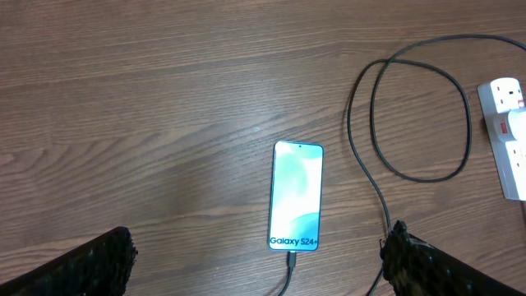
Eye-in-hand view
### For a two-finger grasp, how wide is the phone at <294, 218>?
The phone at <294, 218> is roughly 7.4 cm across.

